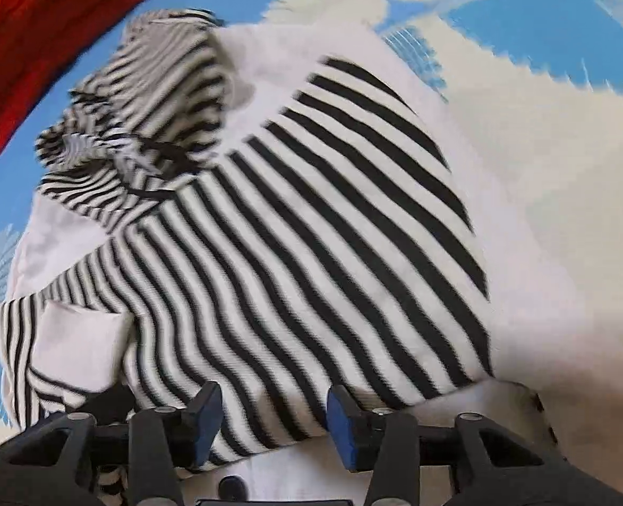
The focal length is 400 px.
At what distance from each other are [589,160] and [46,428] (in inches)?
9.33

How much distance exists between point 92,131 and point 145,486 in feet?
1.275

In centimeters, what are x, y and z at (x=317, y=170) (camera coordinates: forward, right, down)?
(22.8, 0.4, -4.8)

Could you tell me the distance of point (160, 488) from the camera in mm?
56

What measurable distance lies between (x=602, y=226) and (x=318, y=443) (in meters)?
0.167

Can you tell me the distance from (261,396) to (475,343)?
0.105 metres

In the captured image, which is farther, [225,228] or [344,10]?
[344,10]

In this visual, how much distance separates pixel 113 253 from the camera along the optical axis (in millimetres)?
279

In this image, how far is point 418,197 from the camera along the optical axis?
194 millimetres

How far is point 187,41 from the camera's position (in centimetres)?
27.1

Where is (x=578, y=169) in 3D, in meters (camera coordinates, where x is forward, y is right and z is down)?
(0.161, 0.132, -0.045)

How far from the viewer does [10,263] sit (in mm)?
398

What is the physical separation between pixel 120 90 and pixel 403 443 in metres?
0.328

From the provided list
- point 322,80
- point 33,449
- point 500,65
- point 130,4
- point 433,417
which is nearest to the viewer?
point 33,449

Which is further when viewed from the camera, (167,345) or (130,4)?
(130,4)

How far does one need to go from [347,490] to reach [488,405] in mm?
73

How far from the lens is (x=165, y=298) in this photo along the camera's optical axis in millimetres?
239

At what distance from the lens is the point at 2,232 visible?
453mm

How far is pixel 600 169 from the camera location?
155mm

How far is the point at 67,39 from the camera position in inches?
20.53

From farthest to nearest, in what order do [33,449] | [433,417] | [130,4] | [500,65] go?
[130,4] → [500,65] → [433,417] → [33,449]

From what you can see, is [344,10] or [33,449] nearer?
[33,449]

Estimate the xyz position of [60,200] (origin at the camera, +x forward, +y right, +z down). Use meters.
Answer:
(0.340, -0.249, -0.060)
